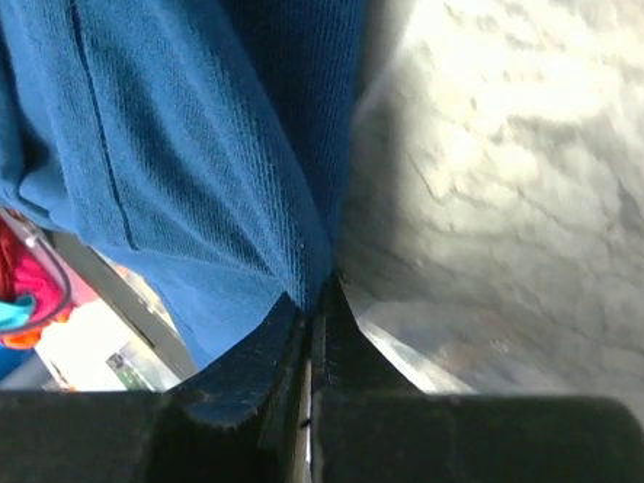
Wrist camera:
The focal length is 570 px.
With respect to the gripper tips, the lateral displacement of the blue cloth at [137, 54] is 0.041 m to the left.
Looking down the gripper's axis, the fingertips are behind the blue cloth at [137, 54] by 0.031 m.
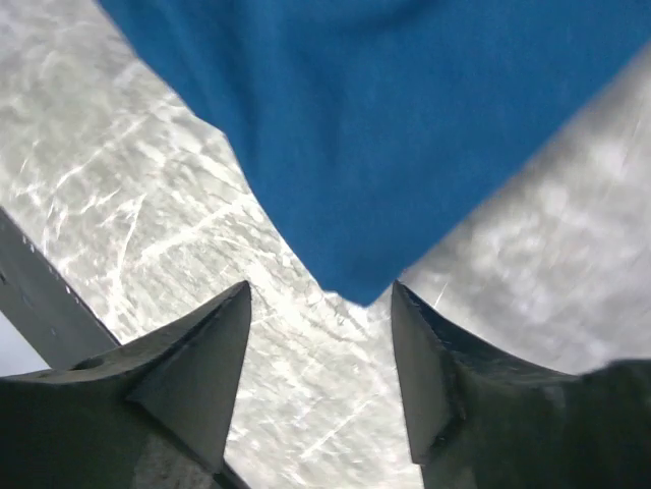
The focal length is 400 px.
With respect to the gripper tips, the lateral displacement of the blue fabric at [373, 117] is 0.021 m to the right.
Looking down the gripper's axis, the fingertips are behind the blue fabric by 0.059 m.
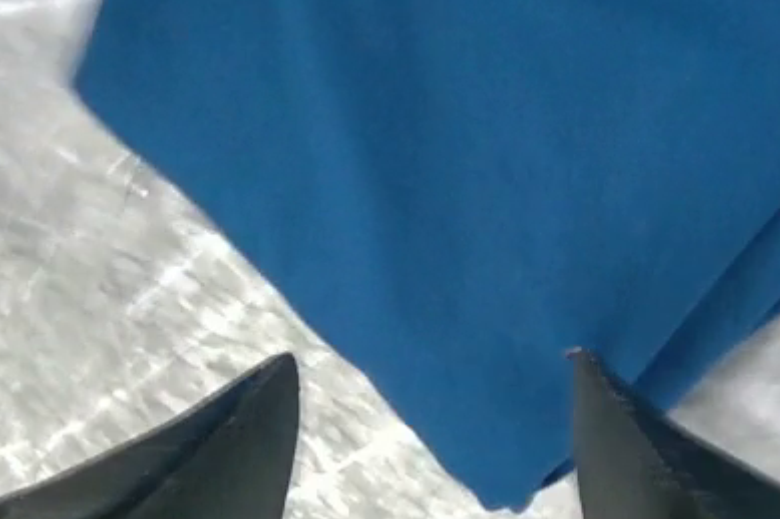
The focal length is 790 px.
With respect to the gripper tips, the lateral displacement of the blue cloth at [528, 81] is 0.022 m to the right.
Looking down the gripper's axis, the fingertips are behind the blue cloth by 0.091 m.
